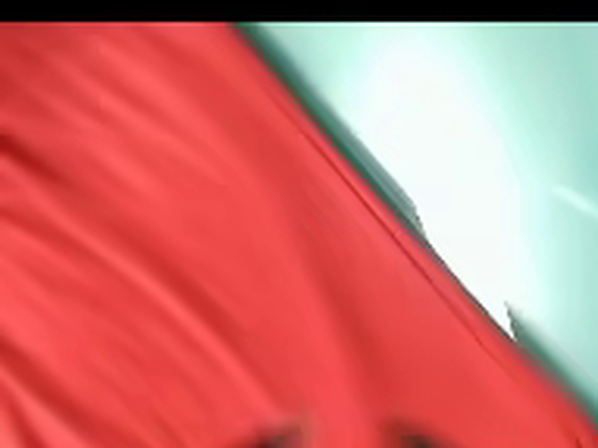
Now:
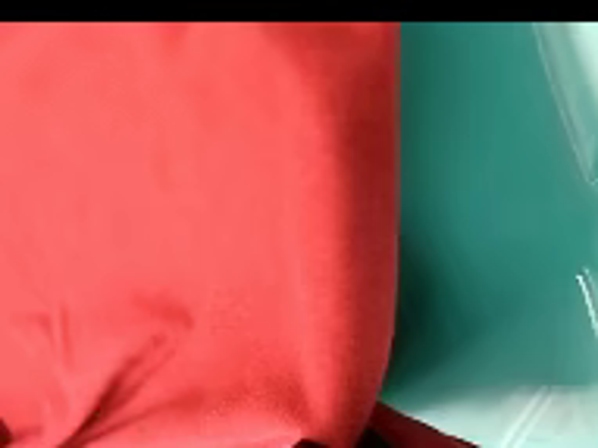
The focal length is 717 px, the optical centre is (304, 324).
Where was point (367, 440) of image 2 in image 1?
on the gripper
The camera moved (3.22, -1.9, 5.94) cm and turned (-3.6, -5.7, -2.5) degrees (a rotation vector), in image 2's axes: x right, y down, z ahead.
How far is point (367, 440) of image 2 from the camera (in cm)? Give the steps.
In image 1: it moves with the camera, so can't triangulate
Estimated depth ≈ 14.8 cm
